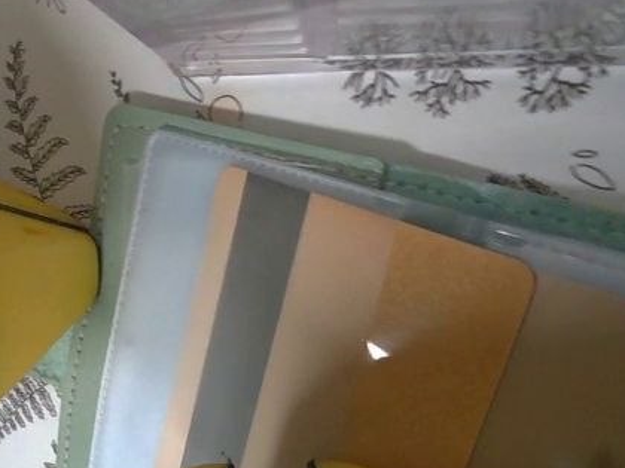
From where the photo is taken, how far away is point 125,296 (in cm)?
11.8

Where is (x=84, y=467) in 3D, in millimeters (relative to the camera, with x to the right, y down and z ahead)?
(-53, 54, 127)

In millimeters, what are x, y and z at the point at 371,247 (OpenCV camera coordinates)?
(9, 2, 91)

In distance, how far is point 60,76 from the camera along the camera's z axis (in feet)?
0.402

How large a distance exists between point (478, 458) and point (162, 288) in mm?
64

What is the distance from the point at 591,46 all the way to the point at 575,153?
1.5 centimetres

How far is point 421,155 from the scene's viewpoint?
0.315 feet

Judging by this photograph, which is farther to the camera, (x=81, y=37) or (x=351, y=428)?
(x=81, y=37)

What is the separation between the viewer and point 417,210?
0.093 meters

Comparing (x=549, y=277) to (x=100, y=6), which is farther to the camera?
(x=100, y=6)

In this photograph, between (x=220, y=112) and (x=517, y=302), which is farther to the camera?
(x=220, y=112)

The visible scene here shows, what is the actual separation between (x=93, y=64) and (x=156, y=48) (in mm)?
16

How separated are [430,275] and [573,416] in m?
0.027

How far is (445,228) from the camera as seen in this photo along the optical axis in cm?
9.0

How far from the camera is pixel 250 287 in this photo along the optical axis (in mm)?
100

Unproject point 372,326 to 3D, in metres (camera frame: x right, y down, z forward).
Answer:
(0.009, 0.014, 0.090)

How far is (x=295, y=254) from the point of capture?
0.096 meters

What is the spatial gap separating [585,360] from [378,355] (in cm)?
2.8

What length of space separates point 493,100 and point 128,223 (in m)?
0.072

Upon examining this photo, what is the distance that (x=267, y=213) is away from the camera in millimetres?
99

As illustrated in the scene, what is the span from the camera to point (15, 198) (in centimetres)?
11.3
